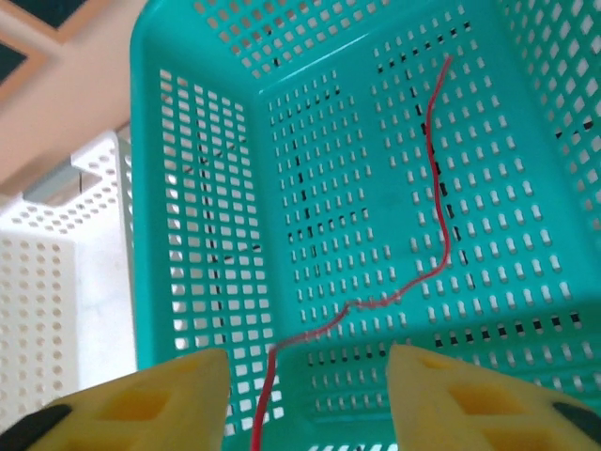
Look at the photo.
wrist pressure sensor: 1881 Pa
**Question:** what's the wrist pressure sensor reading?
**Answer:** the wrist pressure sensor reads 1881 Pa.

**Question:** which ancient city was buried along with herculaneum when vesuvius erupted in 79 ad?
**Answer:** pompeii

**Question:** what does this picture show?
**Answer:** a thin red cord lies across a teal perforated plastic basket, with a gripper's two yellowish fingers at the bottom edge and part of a white basket on the left.

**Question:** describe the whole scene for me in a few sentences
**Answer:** the view looks down into a teal plastic basket full of small holes, with a thin red cord winding across it. two blurry yellow-orange gripper fingers poke in from the bottom. off to the left there's part of a white perforated basket, with a tan or brownish surface above it.

**Question:** How far off is the teal perforated plastic basket at (189, 235) from the hand's fingertips? Report lengths in m.
**Answer:** The gap is 0.17 meters.

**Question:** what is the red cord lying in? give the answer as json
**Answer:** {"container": "basket", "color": "teal", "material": "plastic"}

